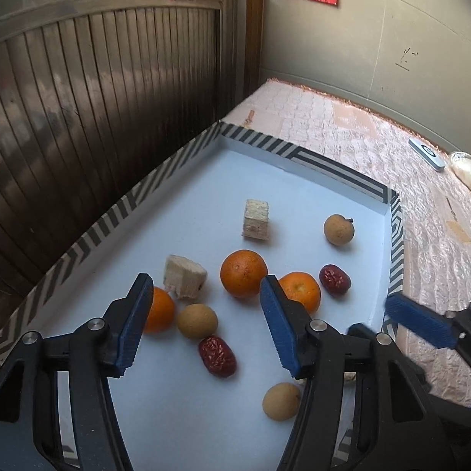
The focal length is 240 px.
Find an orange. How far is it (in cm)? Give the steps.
Pixel: (243, 268)
Endpoints: (232, 295), (253, 251)
Apparent size = √((253 − 232)² + (295 − 251)²) = 49 px
Real size ≈ 3.2 cm
Depth = focal length × real size ÷ apparent size = 240 × 3.2 ÷ 49 = 15.7 cm
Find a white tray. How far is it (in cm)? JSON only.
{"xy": [182, 418], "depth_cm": 10.8}
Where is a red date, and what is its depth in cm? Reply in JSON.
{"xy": [218, 358], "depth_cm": 12.2}
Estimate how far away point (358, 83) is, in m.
0.52
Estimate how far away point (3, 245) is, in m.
0.18
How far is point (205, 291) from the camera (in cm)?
16.5
